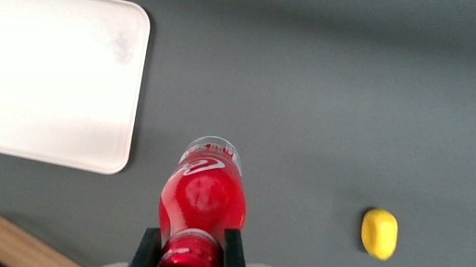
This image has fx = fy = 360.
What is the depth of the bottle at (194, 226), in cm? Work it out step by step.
Real size ~ 4.2 cm
Edge pixels: (160, 225), (241, 228)
Apparent size = sqrt((241 - 160)**2 + (228 - 225)**2) = 81 px
Distance from the camera = focal length * real size / apparent size = 360 * 4.2 / 81 = 18.7 cm
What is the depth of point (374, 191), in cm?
58.8
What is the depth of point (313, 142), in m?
0.57
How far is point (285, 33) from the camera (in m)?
0.54
